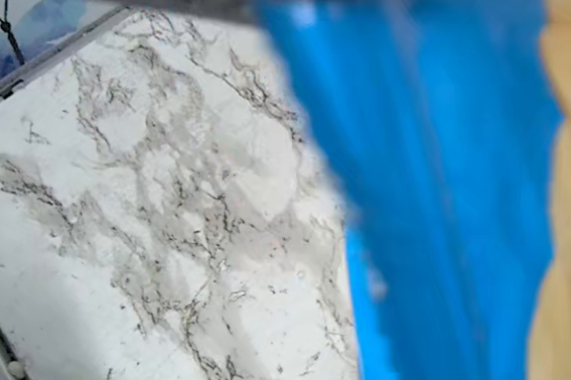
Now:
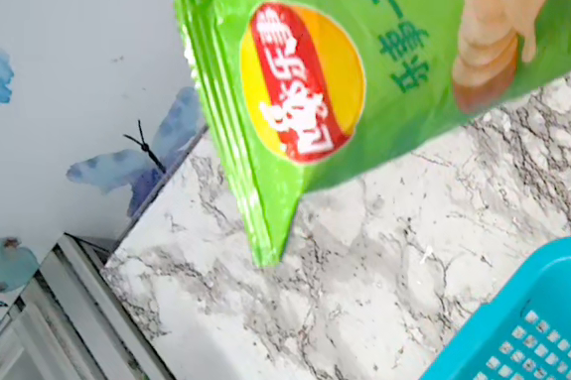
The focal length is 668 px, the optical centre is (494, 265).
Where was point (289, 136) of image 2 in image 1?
moved
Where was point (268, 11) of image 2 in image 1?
moved
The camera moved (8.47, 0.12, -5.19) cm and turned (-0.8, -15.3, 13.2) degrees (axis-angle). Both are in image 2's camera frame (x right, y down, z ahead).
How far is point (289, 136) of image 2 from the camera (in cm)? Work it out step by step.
In image 1: it moved, so can't triangulate
Estimated depth ≈ 16.2 cm
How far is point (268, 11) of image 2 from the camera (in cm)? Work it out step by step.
In image 1: it moved, so can't triangulate
Estimated depth ≈ 15.4 cm
